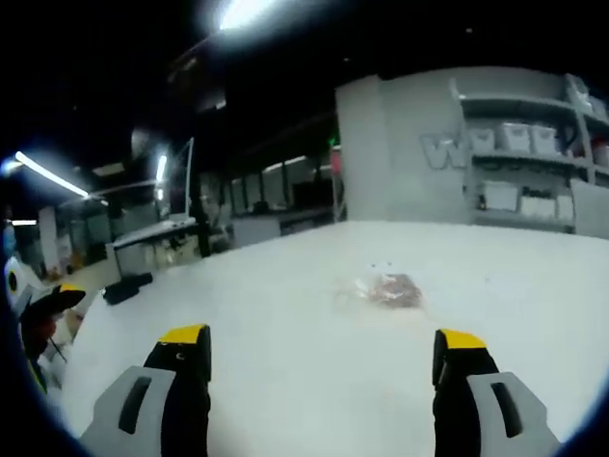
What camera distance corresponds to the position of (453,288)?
0.25 metres

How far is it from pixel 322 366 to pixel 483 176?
264.0cm

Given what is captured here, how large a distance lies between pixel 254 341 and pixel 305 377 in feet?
0.27

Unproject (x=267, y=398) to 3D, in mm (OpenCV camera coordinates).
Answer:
(-33, 138, 123)

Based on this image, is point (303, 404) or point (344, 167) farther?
point (344, 167)

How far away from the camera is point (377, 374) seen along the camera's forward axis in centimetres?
13.6

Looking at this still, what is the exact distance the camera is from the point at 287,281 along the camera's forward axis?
14.96 inches

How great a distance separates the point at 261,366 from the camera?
0.16m

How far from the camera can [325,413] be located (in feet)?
0.34

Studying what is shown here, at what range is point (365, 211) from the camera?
8.543 feet

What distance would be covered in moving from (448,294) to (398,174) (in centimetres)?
251.0

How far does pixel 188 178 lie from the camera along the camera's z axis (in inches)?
20.10

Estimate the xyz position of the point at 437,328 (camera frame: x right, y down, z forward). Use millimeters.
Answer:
(149, 112, 174)

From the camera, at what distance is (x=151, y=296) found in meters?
0.33

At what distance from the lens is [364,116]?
93.80 inches

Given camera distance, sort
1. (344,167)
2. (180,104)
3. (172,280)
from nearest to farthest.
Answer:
(172,280) < (180,104) < (344,167)

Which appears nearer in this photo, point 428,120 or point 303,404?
point 303,404

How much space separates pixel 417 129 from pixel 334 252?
2484 mm

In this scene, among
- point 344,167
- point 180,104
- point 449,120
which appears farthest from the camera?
point 344,167

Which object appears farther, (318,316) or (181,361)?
(318,316)

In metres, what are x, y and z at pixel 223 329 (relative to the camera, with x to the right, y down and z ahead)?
(-0.109, 0.130, 0.231)

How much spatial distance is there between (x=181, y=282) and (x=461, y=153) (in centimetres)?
278.2

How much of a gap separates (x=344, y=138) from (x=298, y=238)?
91.79 inches
